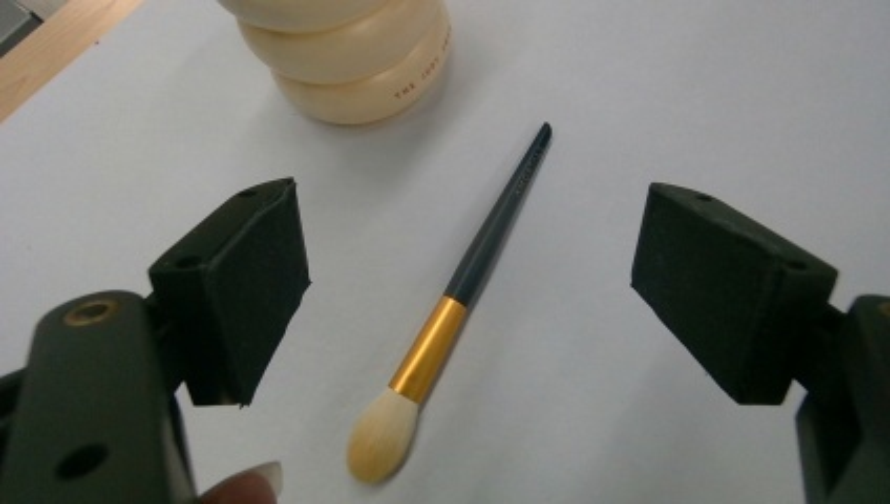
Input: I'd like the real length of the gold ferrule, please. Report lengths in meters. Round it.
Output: It measures roughly 0.05 m.
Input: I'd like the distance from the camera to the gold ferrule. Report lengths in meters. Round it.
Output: I'd estimate 0.19 m.
